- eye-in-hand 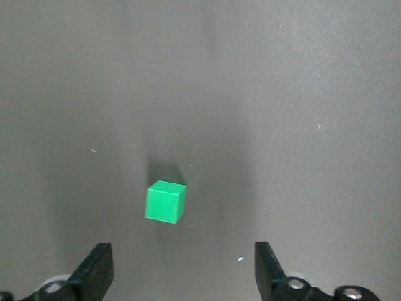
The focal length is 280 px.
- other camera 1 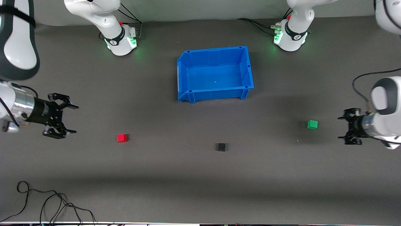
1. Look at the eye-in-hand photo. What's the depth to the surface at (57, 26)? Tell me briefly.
Its depth is about 33.2 cm.
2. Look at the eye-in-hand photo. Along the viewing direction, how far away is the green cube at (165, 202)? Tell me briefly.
Looks like 30.3 cm.
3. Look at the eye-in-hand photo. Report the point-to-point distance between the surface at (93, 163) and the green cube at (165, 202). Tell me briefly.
I get 11.7 cm.
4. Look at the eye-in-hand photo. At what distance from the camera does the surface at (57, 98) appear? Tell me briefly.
Around 34.8 cm.
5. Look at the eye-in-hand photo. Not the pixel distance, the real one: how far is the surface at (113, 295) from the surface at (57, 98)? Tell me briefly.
Straight line: 27.5 cm.
